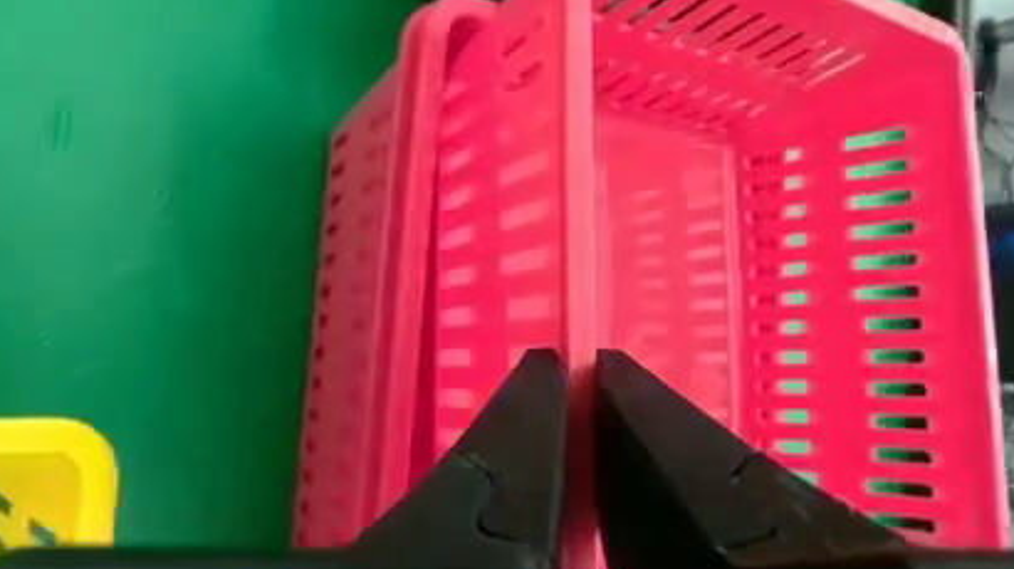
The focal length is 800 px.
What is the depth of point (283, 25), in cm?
18.6
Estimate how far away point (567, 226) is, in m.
0.102
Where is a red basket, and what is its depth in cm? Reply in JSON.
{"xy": [706, 189], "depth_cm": 19.5}
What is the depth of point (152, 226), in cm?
16.6
